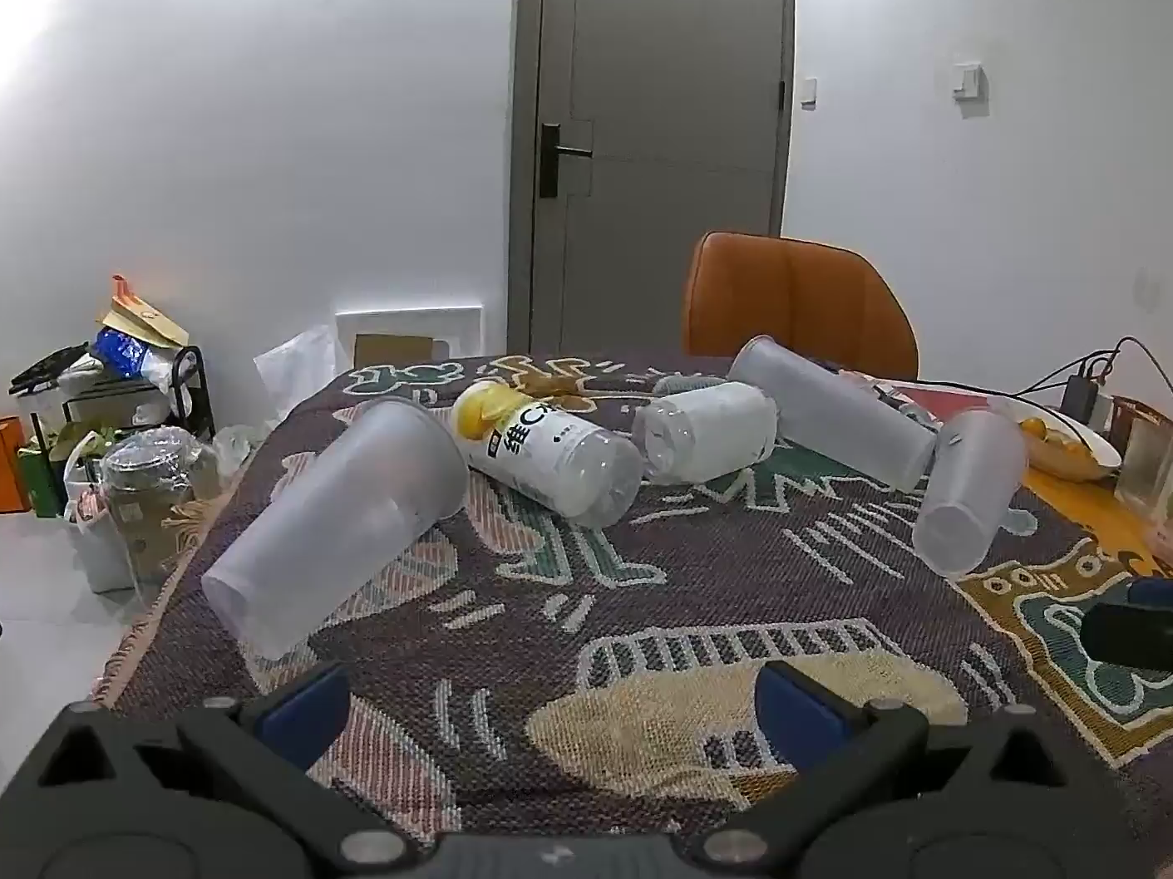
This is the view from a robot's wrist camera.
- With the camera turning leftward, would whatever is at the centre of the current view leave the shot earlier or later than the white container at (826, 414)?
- later
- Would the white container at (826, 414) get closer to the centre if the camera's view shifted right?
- yes
